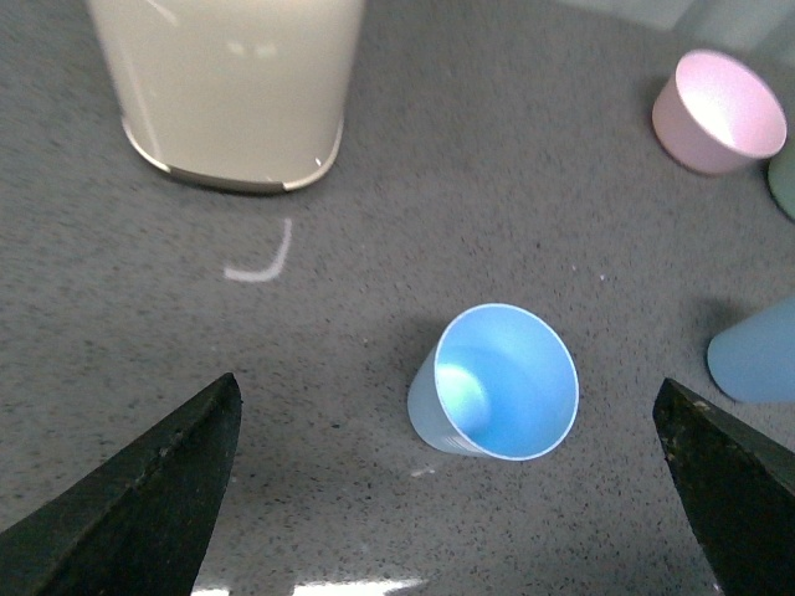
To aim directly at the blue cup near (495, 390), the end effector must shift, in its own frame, down.
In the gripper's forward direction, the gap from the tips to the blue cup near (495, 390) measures 16.1 centimeters.
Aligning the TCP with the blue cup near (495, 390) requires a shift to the right.
